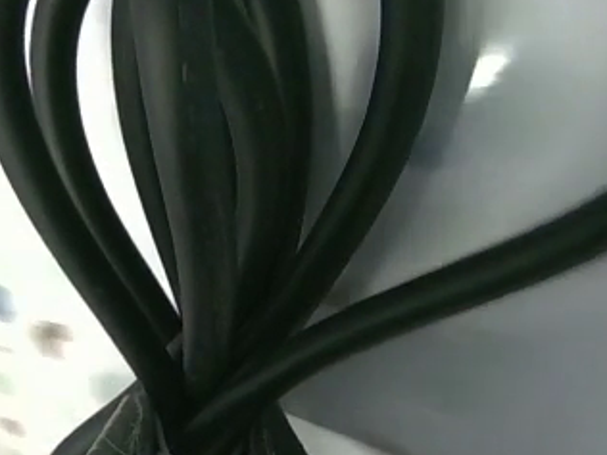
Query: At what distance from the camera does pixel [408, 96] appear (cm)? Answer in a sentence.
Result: The camera is 9.2 cm from pixel [408, 96].
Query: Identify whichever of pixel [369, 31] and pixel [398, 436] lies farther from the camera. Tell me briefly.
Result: pixel [398, 436]
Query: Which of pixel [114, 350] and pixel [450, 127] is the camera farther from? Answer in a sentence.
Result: Pixel [114, 350] is farther.
